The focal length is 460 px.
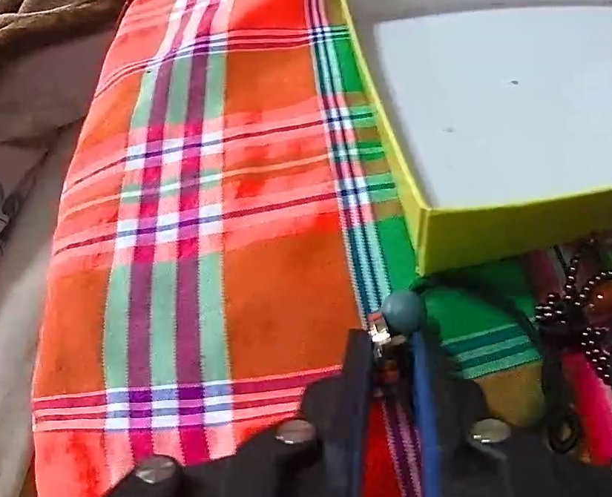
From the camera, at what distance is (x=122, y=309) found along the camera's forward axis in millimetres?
146

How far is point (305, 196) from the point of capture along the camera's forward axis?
15.9 centimetres

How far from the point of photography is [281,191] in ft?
0.532

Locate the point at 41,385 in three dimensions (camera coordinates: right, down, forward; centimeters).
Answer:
(-9.7, 4.9, 13.9)

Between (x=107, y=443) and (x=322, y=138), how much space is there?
0.436ft

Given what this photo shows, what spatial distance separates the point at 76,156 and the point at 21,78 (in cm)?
18.0

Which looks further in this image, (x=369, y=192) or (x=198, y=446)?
(x=369, y=192)

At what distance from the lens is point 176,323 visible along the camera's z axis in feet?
0.464

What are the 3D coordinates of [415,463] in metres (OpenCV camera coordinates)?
(0.027, 0.058, 0.111)

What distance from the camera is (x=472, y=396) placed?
0.090 m

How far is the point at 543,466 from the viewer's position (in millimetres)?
64

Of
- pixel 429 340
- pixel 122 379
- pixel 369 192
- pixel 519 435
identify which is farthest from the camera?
pixel 369 192

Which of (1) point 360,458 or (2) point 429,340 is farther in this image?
(2) point 429,340

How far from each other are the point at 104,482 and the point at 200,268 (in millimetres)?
78

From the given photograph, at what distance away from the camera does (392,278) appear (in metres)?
0.139

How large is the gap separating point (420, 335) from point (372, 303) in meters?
0.024

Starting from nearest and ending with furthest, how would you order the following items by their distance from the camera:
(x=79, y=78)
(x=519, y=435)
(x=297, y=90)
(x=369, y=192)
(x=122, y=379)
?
(x=519, y=435), (x=122, y=379), (x=369, y=192), (x=297, y=90), (x=79, y=78)

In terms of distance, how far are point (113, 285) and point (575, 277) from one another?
6.14 inches

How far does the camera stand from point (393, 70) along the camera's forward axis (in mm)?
185

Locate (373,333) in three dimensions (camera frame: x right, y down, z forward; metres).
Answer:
(0.018, 0.023, 0.123)

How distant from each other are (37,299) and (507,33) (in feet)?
1.162

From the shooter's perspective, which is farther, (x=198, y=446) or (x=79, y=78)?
(x=79, y=78)

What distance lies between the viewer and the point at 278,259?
148 millimetres
